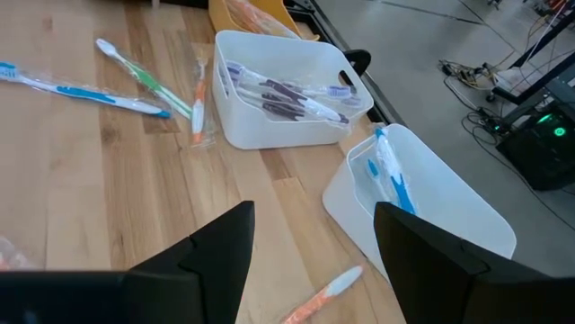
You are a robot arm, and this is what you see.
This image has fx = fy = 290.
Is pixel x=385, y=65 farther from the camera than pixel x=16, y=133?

yes

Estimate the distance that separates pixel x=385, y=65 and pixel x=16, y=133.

approx. 275.2 cm

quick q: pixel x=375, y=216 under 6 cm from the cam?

no

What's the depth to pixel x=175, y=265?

approx. 6.1 cm

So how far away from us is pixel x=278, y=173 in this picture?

approx. 37.2 cm

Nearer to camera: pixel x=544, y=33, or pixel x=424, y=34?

pixel x=544, y=33

